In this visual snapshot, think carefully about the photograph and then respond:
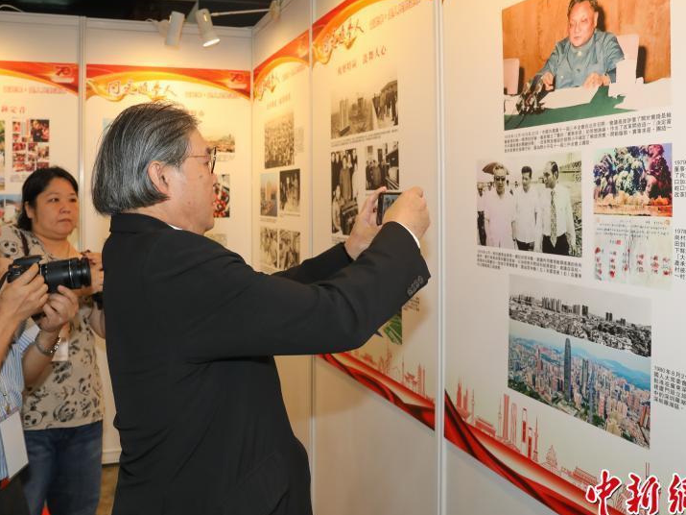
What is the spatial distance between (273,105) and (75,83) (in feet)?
4.67

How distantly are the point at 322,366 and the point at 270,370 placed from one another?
2118 millimetres

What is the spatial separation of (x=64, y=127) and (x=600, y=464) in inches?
162

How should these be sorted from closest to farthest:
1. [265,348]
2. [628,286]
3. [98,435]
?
1. [265,348]
2. [628,286]
3. [98,435]

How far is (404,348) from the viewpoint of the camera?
8.82 feet

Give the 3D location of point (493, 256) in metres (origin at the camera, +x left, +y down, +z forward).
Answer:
(-0.43, 0.00, 2.10)

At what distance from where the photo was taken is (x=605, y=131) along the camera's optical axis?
1632 mm

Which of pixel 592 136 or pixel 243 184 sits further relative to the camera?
pixel 243 184

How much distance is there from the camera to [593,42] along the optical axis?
1.66 metres

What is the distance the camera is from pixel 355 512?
319 cm

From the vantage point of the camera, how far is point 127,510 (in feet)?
4.96

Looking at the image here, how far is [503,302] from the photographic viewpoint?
2051mm

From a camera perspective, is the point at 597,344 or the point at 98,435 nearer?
the point at 597,344

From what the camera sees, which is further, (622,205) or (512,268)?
(512,268)

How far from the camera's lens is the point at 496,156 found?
81.3 inches

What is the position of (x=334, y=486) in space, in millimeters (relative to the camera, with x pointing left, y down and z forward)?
(43, 1100, 3452)

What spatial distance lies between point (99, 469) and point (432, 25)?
2109mm

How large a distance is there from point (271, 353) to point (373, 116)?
1792 mm

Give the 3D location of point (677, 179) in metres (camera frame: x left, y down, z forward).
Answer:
(-0.66, -0.16, 1.46)

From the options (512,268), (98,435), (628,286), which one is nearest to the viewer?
(628,286)

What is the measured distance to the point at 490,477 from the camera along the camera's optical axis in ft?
7.10

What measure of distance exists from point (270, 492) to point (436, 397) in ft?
3.57

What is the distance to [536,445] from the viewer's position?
6.32 feet
